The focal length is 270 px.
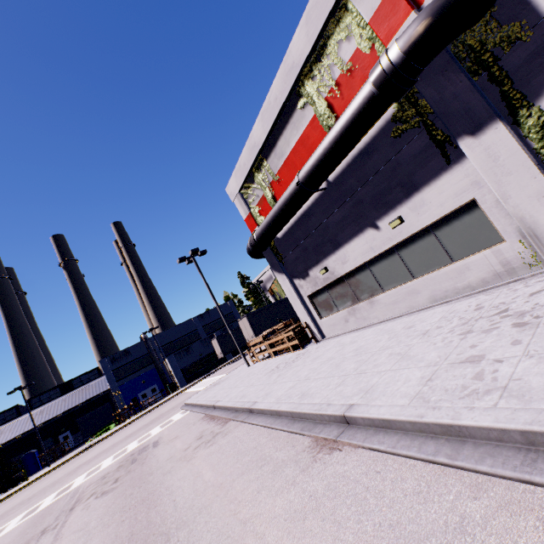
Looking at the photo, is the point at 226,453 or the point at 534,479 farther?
the point at 226,453

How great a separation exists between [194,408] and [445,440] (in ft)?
54.3

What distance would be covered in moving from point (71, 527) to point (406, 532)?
1052 cm

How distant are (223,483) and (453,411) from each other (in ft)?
15.7

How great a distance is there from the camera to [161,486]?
7.46 meters

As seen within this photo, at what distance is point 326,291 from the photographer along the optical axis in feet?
45.9

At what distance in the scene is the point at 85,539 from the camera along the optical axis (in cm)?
680

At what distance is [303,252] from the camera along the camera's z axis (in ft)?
46.4

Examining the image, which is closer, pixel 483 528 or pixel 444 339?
pixel 483 528

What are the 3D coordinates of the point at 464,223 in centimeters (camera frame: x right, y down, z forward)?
(583, -148, 824)

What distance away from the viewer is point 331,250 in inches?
497

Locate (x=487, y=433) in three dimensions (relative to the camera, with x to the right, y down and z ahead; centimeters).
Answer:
(244, 183, 307)

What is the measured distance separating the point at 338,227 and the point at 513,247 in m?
5.89

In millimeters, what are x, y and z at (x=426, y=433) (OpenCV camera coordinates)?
(2126, 2231, 3748)

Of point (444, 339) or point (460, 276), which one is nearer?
point (444, 339)

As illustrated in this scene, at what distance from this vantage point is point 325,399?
630 centimetres

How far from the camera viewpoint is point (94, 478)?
13.1 metres

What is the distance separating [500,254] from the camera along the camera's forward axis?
7723 mm

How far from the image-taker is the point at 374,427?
455 cm

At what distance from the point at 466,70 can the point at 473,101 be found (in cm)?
83

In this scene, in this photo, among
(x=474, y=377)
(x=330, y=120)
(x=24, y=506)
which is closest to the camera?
(x=474, y=377)

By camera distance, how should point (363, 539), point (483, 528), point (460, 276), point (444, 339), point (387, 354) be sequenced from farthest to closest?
point (460, 276) → point (387, 354) → point (444, 339) → point (363, 539) → point (483, 528)

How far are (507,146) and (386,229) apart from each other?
4067 millimetres
